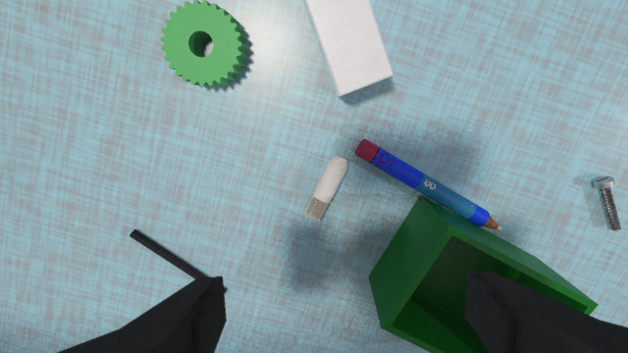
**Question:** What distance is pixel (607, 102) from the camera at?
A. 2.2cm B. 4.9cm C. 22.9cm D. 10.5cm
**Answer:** C

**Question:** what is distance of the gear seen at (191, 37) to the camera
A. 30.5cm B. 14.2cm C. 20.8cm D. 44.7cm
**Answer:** C

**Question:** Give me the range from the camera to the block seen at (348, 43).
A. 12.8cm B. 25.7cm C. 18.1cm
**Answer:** C

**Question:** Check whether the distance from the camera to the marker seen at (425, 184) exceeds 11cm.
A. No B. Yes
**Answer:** B

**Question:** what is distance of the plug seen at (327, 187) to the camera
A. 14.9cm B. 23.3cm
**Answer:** B

